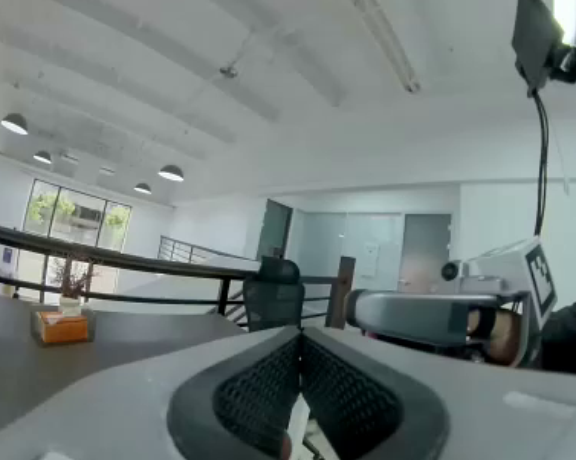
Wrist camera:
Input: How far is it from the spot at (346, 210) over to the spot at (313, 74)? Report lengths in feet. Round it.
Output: 9 ft
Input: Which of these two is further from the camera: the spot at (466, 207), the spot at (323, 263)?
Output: the spot at (323, 263)
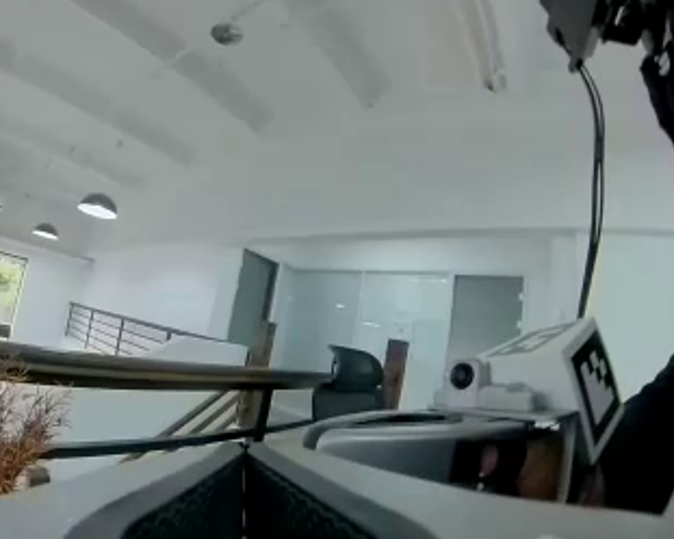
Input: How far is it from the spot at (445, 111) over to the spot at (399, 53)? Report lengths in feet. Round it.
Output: 2 ft
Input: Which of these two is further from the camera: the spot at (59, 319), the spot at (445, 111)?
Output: the spot at (59, 319)
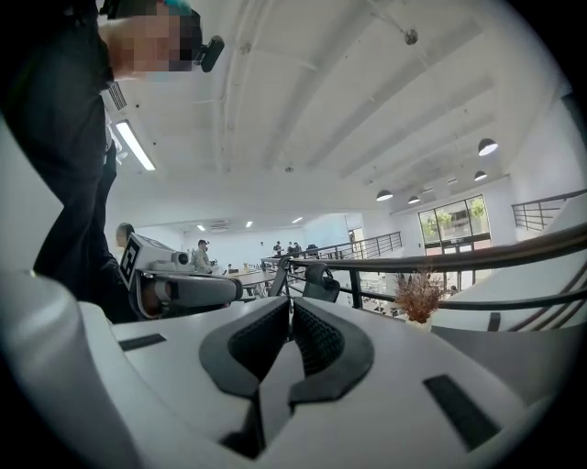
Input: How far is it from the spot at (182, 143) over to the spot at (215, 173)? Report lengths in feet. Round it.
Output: 4 ft
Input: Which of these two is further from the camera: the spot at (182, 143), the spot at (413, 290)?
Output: the spot at (182, 143)
